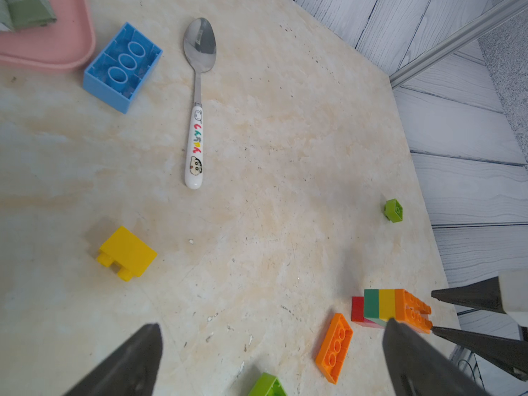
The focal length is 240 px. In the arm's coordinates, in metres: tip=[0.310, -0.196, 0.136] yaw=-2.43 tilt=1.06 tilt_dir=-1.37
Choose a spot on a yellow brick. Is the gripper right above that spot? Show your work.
Yellow brick: at (126, 253)
Where the gripper would land: (161, 317)
Offset right in the image ≈ -0.035 m
Offset up in the image ≈ 0.039 m
Image right, in the arm's axes = (cos(yaw), sin(yaw)) = (cos(-2.43), sin(-2.43)) = (-0.757, -0.653)
Image up, in the arm's axes = (-sin(yaw), cos(yaw)) = (0.653, -0.757)
Move = offset right × image right + offset up × image up = -0.035 × (-0.757, -0.653) + 0.039 × (0.653, -0.757) = (0.052, -0.007) m
New position = tip + move = (0.310, -0.196) + (0.052, -0.007) = (0.362, -0.203) m
Distance to move = √(0.052² + (-0.007)²) = 0.052 m
Lined up (within 0.02 m)? 0.052 ≥ 0.02, so no
